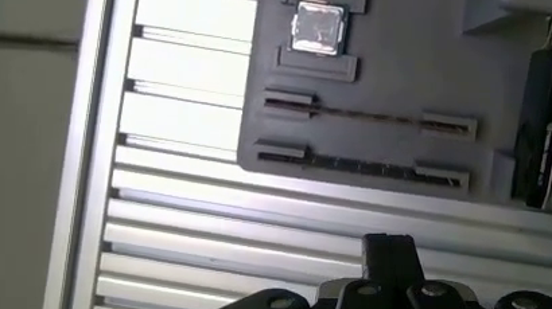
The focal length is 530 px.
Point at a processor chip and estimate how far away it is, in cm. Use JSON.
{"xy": [318, 27], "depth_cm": 35.8}
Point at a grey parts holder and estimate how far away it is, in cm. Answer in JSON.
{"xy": [411, 109], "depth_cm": 37.0}
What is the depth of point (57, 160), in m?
1.17
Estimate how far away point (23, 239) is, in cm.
117.8
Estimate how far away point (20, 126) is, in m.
1.17
